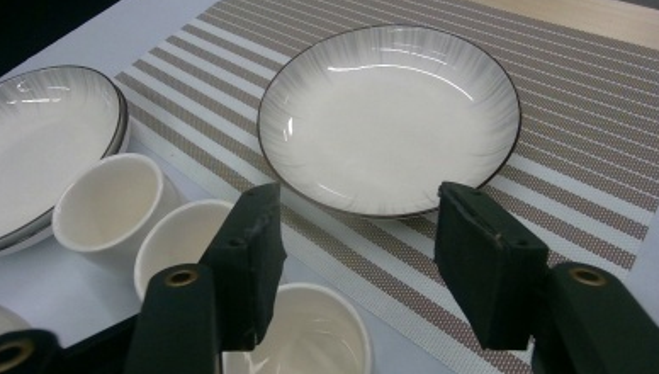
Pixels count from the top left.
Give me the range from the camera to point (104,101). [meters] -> Approx. 0.31 m.
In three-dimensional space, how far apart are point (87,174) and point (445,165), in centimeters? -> Approx. 23 cm.
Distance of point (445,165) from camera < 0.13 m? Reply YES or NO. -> NO.
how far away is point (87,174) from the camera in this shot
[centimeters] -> Approx. 21 cm.
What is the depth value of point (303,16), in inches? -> Approx. 15 in.
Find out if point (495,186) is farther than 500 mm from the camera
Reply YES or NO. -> NO.
